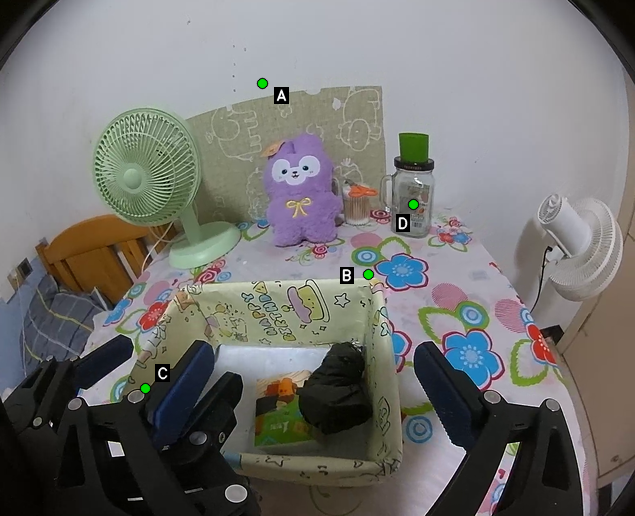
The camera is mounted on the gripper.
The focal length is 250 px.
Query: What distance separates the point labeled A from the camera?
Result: 16.4 in, roughly.
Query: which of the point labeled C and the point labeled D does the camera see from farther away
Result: The point labeled D, by depth.
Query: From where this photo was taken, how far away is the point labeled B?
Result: Its depth is about 14.4 in.
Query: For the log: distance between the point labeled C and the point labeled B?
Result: Around 12.5 in.
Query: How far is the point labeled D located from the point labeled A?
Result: About 15.3 in, straight-line.
